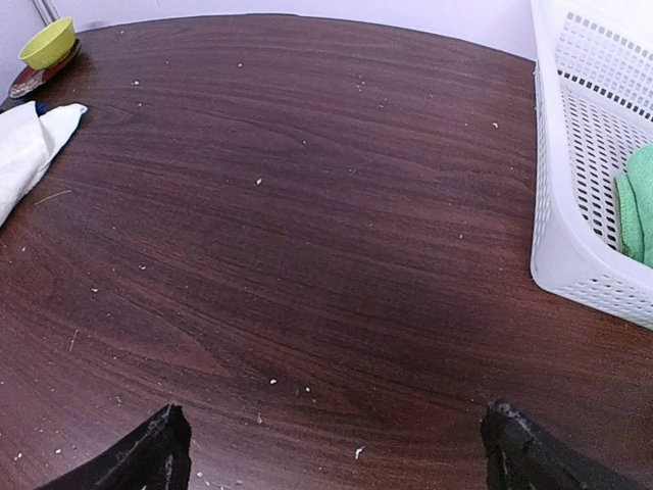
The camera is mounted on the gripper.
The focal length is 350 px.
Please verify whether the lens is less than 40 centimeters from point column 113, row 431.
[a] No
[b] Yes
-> b
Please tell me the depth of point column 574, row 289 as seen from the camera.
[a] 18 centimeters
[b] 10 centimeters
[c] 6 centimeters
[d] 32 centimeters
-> a
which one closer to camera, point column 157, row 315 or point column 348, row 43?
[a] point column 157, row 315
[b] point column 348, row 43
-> a
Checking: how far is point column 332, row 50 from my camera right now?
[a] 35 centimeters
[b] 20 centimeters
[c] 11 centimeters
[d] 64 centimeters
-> a
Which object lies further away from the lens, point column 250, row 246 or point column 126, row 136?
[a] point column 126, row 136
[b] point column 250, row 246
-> a
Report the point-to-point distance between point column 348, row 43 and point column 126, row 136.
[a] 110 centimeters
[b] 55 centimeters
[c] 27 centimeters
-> c
